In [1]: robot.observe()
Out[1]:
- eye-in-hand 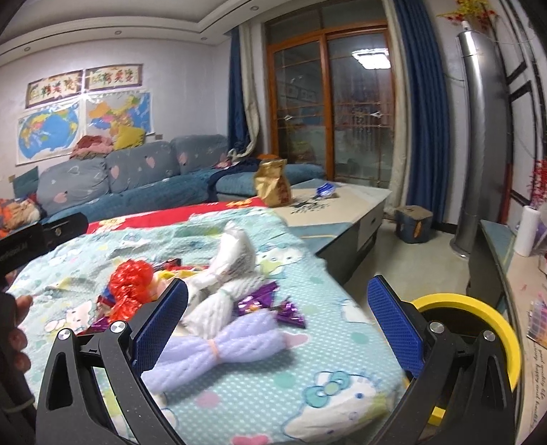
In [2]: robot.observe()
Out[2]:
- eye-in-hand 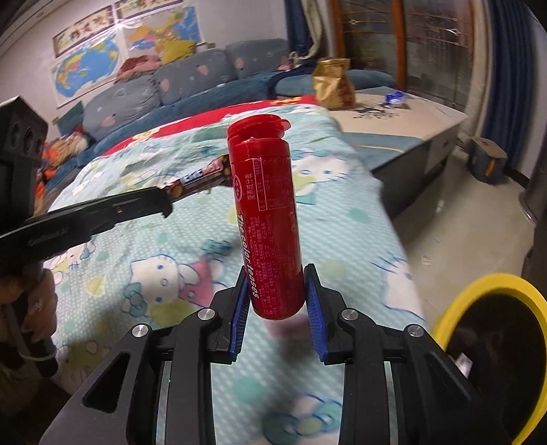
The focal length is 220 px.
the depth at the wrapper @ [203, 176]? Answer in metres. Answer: 0.16
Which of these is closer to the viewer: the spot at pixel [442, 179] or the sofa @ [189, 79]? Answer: spot at pixel [442, 179]
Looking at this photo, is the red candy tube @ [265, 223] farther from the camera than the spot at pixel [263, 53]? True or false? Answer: False
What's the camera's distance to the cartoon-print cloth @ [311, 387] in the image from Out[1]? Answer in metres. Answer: 0.16
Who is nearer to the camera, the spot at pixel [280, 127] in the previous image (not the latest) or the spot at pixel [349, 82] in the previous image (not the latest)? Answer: spot at pixel [349, 82] in the previous image (not the latest)
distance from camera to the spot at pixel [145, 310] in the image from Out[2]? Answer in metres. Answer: 0.16
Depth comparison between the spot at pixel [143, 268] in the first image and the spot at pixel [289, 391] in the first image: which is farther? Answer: spot at pixel [143, 268] in the first image
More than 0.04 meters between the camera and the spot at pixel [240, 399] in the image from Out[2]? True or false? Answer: True
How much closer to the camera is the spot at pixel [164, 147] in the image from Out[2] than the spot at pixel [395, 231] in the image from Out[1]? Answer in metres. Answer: 1.29
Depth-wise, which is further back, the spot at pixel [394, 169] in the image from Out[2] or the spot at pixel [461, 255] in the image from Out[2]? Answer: spot at pixel [461, 255] in the image from Out[2]
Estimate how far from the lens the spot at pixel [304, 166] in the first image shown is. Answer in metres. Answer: 2.29
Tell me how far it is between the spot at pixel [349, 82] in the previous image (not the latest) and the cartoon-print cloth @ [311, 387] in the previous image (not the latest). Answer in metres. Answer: 2.68
